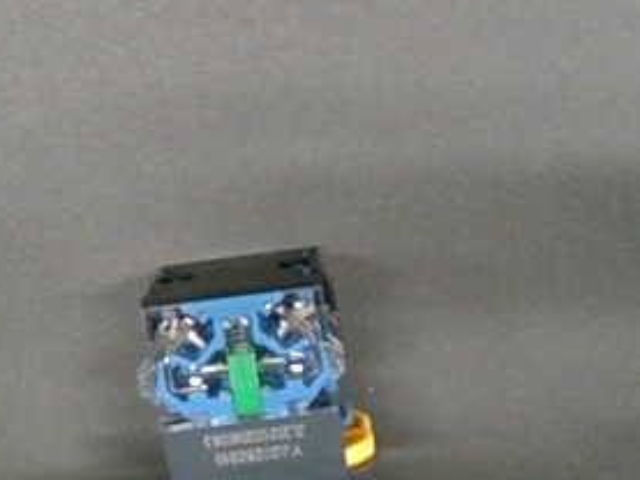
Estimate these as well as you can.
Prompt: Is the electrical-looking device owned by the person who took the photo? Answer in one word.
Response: Unknown

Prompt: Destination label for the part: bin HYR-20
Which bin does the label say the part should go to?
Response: The label says the part should go to bin HYR-20.

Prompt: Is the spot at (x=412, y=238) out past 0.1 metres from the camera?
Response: Yes

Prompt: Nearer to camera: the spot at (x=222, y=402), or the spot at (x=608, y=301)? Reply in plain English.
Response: Looking at the spot at (x=222, y=402) and the spot at (x=608, y=301), what sits nearer the lens is the spot at (x=222, y=402).

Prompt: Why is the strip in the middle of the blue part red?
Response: The strip in the middle of the blue part is green, not red.

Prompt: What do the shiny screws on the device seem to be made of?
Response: Silvery metal

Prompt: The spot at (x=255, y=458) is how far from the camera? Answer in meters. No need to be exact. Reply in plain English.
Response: The spot at (x=255, y=458) sits 0.17 metres from the camera.

